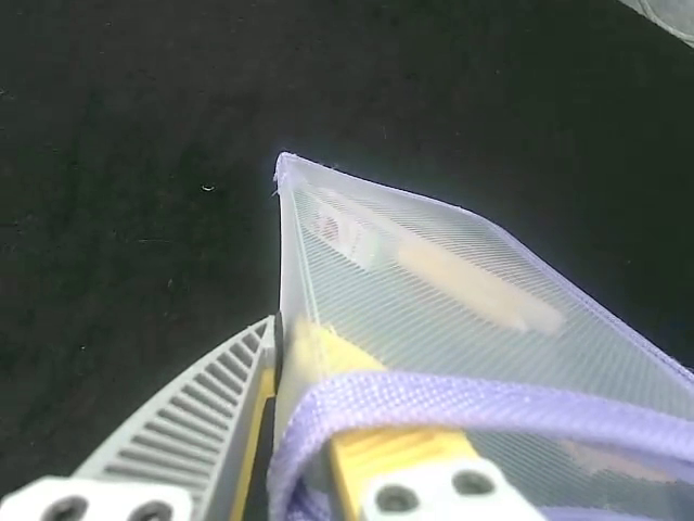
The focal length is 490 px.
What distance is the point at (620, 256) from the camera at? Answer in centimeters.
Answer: roughly 30 cm
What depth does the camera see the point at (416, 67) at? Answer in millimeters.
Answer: roughly 312 mm
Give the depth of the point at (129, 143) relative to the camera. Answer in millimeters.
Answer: roughly 286 mm
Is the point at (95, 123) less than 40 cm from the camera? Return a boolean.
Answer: true
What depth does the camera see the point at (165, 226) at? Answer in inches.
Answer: roughly 11 in
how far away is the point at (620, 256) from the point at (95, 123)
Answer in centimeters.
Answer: roughly 32 cm
